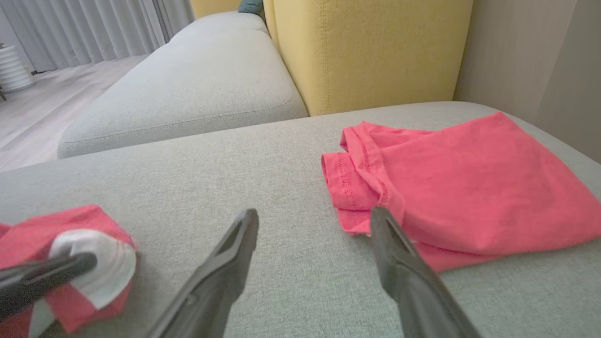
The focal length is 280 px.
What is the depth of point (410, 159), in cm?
23.9
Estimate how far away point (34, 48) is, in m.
2.999
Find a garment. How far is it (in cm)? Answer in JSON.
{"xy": [486, 201], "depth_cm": 21.2}
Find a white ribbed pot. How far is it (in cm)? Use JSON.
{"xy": [14, 77], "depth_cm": 249.8}
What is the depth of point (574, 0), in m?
0.354
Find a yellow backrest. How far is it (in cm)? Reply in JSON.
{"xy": [368, 24], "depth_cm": 48.0}
